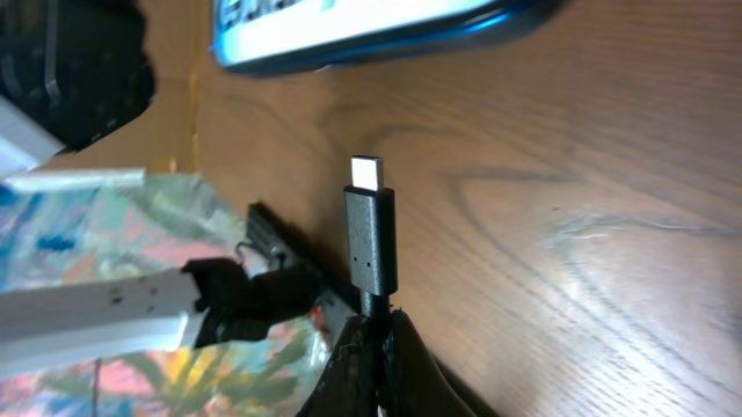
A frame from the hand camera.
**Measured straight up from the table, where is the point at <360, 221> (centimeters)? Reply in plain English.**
The point at <360, 221> is 20.1 centimetres above the table.

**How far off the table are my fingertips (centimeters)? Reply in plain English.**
The tool tip's height over the table is 20.0 centimetres.

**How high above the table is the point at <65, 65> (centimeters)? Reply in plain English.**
Measured up from the table, the point at <65, 65> is at 24.7 centimetres.

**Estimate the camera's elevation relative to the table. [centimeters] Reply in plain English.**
The lens's height over the table is 25.7 centimetres.

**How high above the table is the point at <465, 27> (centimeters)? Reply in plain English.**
Measured up from the table, the point at <465, 27> is at 22.2 centimetres.

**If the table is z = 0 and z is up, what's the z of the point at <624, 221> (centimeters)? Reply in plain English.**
Measured up from the table, the point at <624, 221> is at 0.0 centimetres.

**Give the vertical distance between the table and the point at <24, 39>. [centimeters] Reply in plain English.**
Relative to the table, the height of the point at <24, 39> is 25.9 centimetres.

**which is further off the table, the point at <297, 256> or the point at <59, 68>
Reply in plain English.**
Of the point at <297, 256> and the point at <59, 68>, the point at <59, 68> is higher.

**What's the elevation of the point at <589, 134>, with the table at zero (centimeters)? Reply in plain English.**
The point at <589, 134> is 0.0 centimetres above the table.

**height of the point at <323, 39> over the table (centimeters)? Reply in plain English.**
The point at <323, 39> is 22.5 centimetres above the table.

